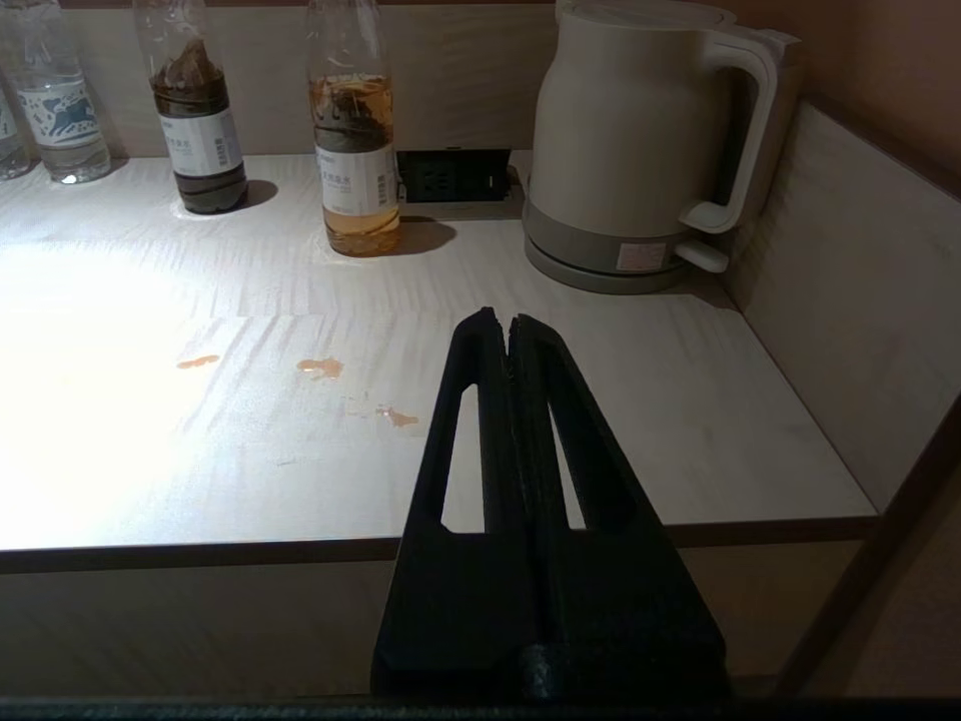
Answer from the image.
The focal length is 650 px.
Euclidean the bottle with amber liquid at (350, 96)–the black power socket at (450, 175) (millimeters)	166
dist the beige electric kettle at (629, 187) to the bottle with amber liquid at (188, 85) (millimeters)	365
